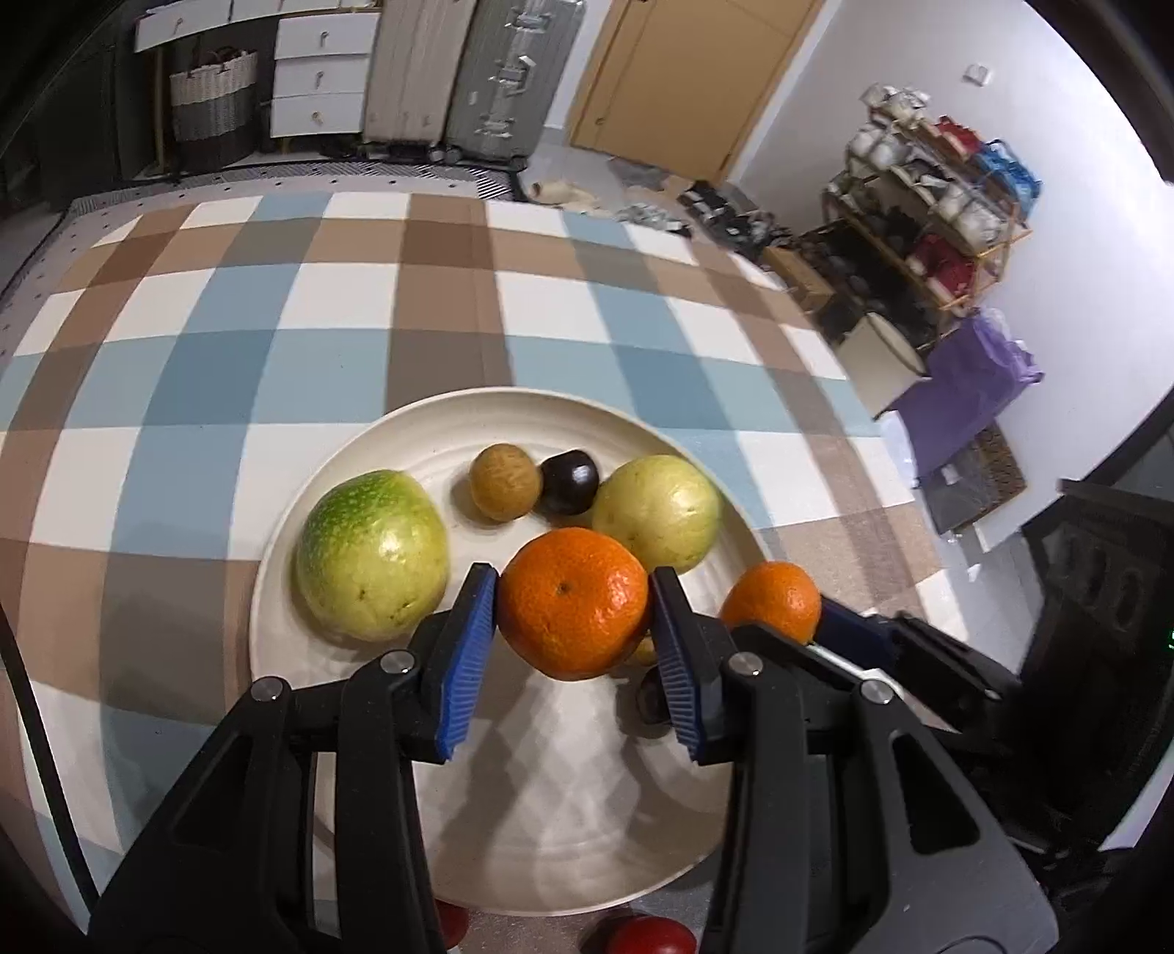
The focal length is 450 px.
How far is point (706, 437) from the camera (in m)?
0.25
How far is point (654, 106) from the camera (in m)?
1.66
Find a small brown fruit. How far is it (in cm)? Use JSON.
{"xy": [505, 483], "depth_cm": 16.2}
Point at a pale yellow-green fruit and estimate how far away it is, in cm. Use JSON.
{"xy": [655, 512], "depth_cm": 15.0}
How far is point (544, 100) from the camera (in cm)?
119.3
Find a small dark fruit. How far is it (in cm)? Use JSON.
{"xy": [569, 481], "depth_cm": 17.5}
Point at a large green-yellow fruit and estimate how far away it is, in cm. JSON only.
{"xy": [371, 555], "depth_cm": 10.9}
